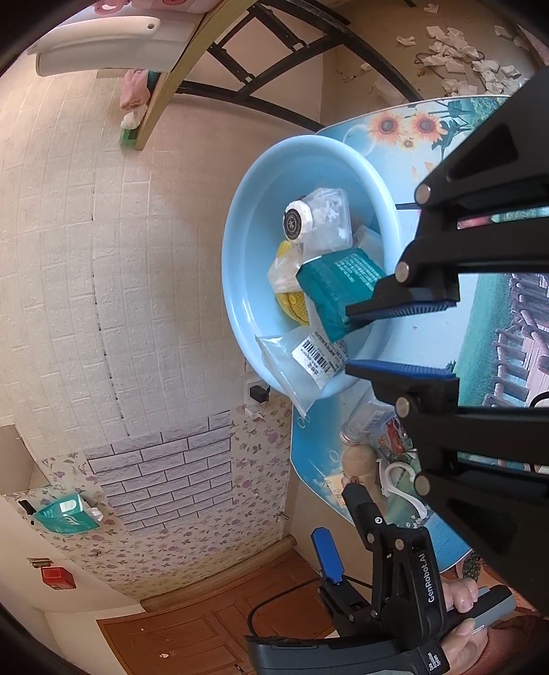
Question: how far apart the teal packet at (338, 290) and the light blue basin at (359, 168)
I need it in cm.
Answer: 9

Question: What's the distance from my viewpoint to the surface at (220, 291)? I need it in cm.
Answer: 78

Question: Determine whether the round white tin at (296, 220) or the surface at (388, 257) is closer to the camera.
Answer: surface at (388, 257)

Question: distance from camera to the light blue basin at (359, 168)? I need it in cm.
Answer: 14

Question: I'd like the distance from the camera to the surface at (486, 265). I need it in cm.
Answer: 5

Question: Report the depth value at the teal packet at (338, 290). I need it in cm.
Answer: 15

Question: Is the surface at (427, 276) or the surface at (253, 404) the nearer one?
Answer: surface at (427, 276)

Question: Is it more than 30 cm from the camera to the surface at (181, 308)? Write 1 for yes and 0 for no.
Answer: 1

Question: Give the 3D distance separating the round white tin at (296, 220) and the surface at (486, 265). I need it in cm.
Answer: 18

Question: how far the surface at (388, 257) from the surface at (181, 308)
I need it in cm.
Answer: 69

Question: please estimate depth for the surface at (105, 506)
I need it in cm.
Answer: 70

